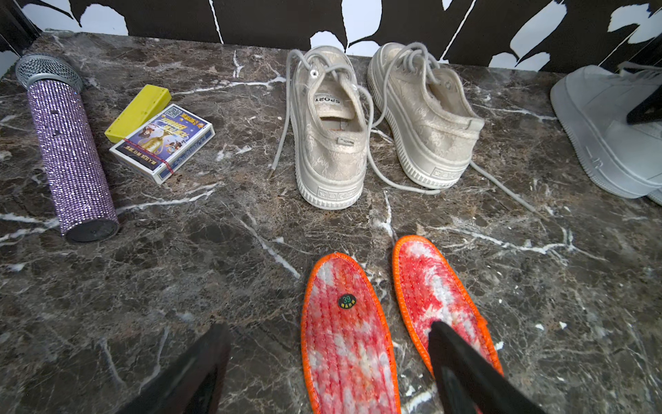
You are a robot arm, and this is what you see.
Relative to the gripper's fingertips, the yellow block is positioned 0.22 m to the left, 0.06 m up and 0.25 m forward.
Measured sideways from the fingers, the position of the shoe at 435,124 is 0.13 m to the right.
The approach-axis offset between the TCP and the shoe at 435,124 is 0.21 m.
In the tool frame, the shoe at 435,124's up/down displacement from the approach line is 0.04 m up.
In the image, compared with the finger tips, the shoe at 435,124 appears higher.
